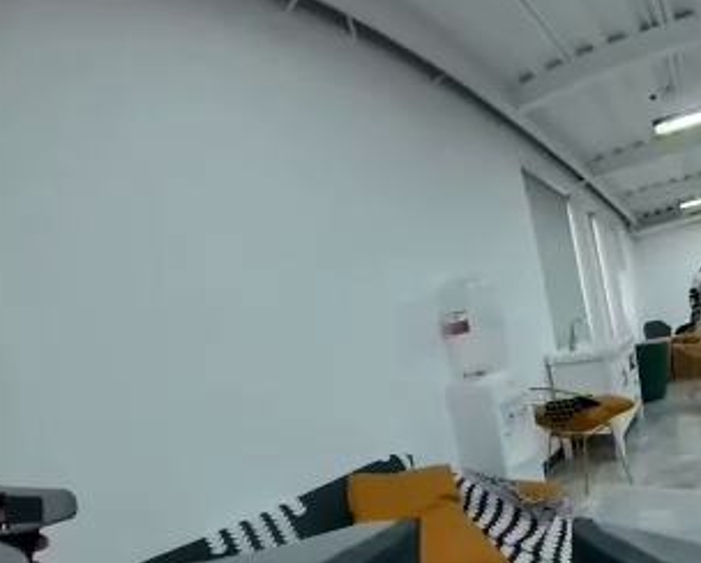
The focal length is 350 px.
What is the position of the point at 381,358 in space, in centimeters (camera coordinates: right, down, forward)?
(11.2, 29.9, 136.5)

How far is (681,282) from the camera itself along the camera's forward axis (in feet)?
11.511

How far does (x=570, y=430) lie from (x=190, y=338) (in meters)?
1.612

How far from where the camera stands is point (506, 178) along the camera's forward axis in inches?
91.87

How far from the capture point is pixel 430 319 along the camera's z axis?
1.570m

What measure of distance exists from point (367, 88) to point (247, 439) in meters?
1.594

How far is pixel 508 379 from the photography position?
1349 millimetres

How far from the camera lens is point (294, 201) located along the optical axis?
4.409ft

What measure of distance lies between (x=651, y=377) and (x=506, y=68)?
3033 mm

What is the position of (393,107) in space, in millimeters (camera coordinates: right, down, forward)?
(168, -897, 1793)

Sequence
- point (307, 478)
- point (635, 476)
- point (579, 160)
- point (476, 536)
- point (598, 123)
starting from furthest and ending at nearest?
point (579, 160) > point (598, 123) > point (635, 476) > point (307, 478) > point (476, 536)

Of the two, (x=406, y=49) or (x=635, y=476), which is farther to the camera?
(x=406, y=49)

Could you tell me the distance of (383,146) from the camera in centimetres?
168.2

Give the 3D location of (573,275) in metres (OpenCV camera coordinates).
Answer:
(2.217, -0.141, 3.078)

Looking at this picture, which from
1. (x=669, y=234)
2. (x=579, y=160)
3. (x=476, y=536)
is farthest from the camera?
(x=669, y=234)

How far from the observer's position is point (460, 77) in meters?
2.011

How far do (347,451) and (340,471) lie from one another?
0.076m

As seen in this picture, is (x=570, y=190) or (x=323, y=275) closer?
(x=323, y=275)

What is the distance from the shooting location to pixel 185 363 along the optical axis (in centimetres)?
100.7

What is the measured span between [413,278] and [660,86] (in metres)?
2.671

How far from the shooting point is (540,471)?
130.2cm

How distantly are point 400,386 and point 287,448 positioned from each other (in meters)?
0.518

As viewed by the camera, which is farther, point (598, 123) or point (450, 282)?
point (598, 123)
